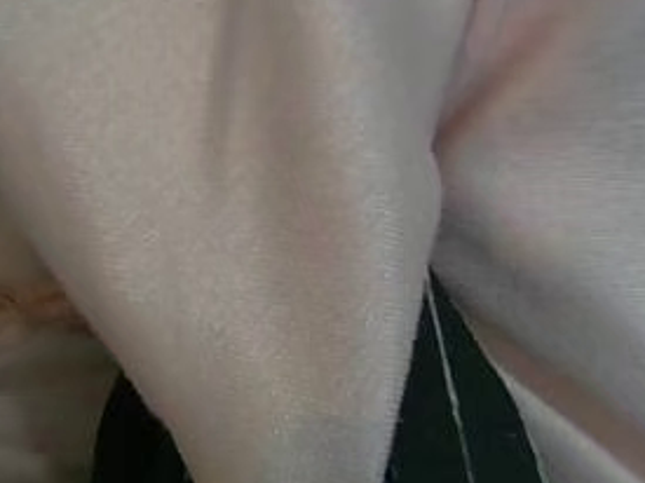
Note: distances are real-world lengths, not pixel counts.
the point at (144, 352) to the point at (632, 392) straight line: 1.7 inches
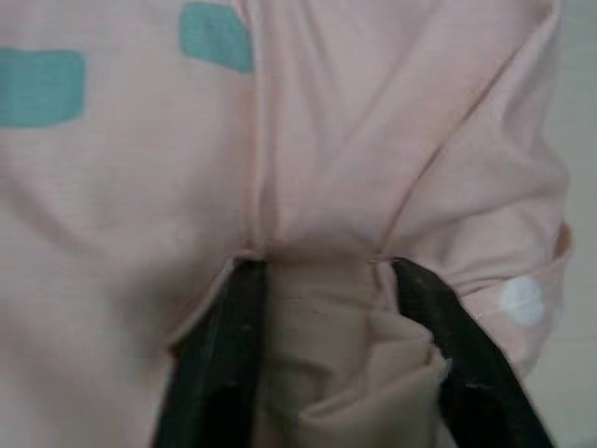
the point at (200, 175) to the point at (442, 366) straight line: 2.6 inches
